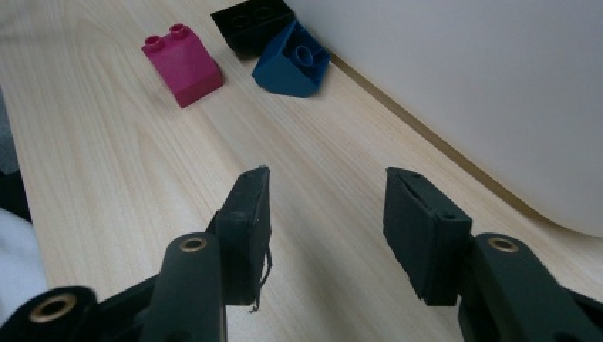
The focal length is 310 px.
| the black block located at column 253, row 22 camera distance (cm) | 20 |
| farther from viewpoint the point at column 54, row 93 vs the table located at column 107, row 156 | point at column 54, row 93 |
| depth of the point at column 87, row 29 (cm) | 25 |
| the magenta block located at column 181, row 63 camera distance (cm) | 18 |
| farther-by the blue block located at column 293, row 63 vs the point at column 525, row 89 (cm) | 7 |
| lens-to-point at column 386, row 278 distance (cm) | 13 |
